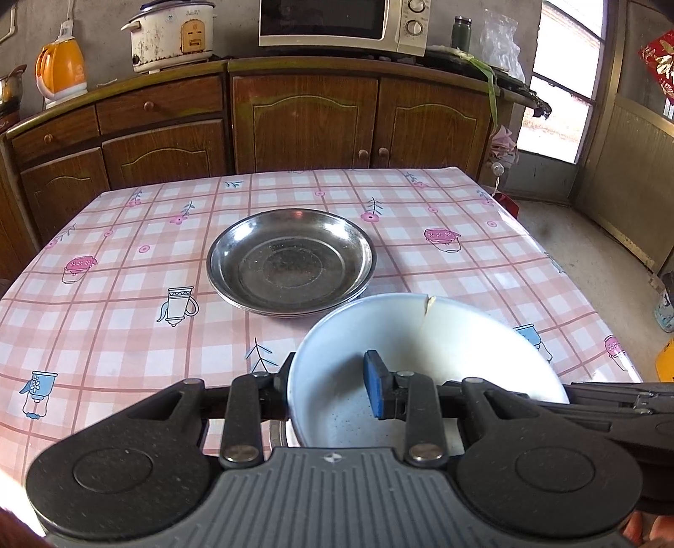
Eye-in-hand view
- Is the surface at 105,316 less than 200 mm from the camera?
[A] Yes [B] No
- [B] No
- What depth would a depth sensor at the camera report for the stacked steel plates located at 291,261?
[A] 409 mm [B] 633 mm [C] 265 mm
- [A] 409 mm
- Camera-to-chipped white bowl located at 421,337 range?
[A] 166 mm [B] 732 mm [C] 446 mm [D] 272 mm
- [A] 166 mm
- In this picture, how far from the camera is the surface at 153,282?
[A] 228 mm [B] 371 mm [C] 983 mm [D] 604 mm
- [B] 371 mm
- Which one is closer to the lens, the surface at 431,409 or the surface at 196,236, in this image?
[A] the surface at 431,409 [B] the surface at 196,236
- [A] the surface at 431,409
